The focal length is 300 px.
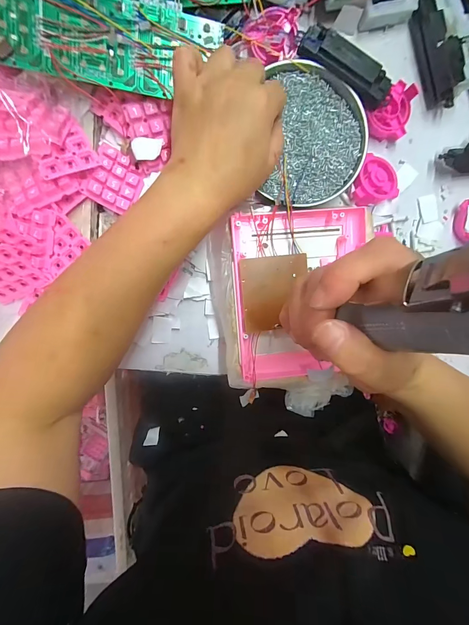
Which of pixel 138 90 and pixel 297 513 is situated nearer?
pixel 297 513

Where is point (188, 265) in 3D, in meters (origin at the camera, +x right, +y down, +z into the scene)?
(-0.050, -0.051, 0.319)

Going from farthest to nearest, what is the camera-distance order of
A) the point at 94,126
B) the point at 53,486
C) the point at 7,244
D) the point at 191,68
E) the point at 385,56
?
the point at 385,56
the point at 94,126
the point at 7,244
the point at 191,68
the point at 53,486

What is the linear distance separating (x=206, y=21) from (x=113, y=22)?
79 mm

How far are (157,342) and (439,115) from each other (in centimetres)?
39.9

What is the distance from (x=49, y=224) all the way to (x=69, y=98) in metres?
0.117

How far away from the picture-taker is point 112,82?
25.6cm

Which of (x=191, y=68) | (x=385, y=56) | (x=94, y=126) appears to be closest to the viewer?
(x=191, y=68)

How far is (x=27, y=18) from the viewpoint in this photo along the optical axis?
0.776ft

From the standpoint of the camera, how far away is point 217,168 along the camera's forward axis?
0.724ft

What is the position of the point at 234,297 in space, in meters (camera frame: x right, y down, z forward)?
(0.000, -0.014, 0.290)

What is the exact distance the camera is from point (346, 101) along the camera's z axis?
0.994ft

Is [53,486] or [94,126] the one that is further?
[94,126]

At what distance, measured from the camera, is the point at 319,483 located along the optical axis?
0.248 meters

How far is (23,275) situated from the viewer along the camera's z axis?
0.911 feet

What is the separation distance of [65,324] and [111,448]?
19.55 inches

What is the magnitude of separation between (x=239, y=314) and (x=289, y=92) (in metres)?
0.230

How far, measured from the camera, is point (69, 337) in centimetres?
20.2

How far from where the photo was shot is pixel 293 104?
0.302 metres

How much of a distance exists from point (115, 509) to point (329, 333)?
0.658 m

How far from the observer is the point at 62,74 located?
243 millimetres

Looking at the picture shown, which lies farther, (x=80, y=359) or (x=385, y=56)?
(x=385, y=56)

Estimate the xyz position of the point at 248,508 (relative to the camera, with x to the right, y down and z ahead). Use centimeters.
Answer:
(1.1, 14.8, 22.4)
